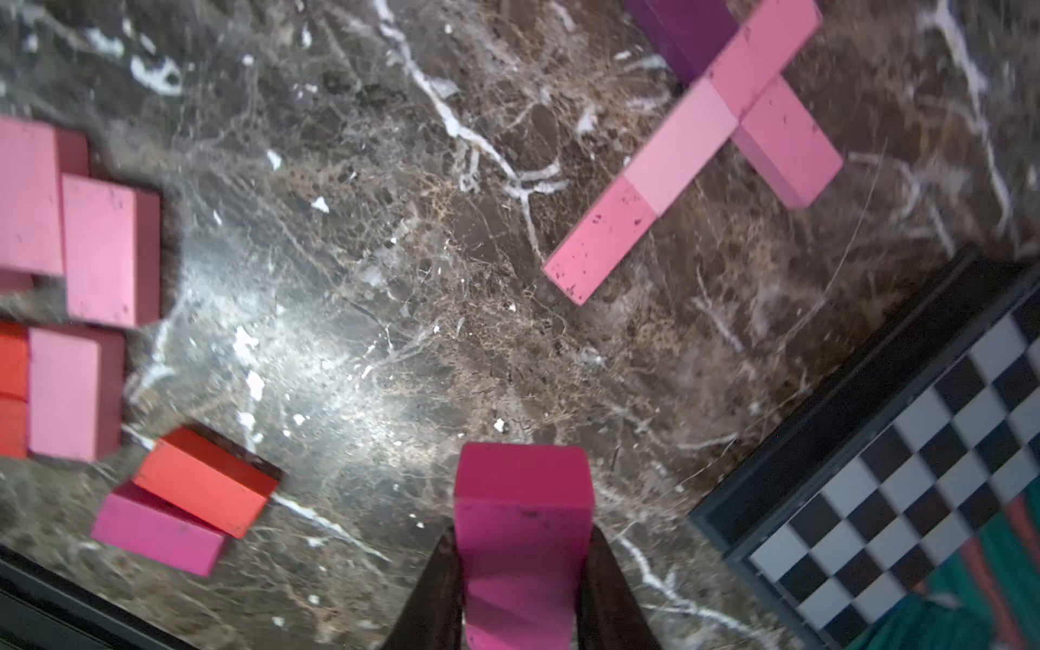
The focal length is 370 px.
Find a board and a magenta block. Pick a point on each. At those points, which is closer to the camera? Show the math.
Board: pixel (901, 450), depth ≈ 21.7 cm
Magenta block: pixel (524, 483), depth ≈ 7.7 cm
Compare the depths: 7.7 < 21.7
Closer: magenta block
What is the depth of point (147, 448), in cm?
20.1
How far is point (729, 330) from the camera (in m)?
0.229
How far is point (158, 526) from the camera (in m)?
0.196
